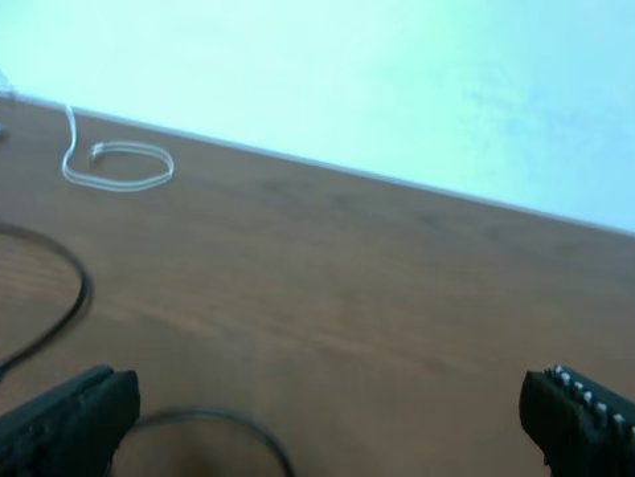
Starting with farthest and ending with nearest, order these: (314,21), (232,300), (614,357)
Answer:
(314,21) → (614,357) → (232,300)

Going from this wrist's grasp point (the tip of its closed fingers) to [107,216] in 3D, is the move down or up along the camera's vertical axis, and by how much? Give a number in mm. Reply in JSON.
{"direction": "up", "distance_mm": 54}

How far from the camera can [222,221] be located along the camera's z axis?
0.444 metres

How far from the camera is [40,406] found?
72 mm

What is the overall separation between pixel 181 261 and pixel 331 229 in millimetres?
168

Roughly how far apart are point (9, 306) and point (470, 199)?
563 mm

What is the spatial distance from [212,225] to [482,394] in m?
0.288

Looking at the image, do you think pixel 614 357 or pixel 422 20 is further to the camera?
pixel 422 20

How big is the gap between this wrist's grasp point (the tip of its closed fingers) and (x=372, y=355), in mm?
250

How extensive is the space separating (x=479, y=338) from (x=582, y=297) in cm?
18.5

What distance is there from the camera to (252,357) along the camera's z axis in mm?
309

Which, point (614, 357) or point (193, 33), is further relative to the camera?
point (193, 33)

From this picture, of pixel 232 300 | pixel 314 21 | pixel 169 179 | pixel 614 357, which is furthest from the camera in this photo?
pixel 314 21

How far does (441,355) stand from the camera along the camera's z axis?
35.0cm

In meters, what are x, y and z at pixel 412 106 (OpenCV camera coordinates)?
(0.127, -0.177, 0.572)

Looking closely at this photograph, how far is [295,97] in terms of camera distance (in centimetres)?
57.1

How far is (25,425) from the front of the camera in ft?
0.220

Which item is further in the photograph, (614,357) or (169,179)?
(169,179)

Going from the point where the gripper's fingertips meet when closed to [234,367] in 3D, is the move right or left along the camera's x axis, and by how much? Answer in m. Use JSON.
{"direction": "left", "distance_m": 0.059}

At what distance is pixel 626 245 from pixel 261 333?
59.3 cm

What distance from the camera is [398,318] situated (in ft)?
1.243

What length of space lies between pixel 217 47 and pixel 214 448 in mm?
471

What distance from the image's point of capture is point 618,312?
46.7 cm

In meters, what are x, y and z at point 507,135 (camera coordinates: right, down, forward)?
(0.265, -0.143, 0.589)

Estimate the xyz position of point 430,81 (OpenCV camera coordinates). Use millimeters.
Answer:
(148, -205, 556)

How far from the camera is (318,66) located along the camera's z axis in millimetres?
551

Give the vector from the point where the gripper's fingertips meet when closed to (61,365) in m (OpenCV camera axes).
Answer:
(-0.162, 0.045, 0.177)
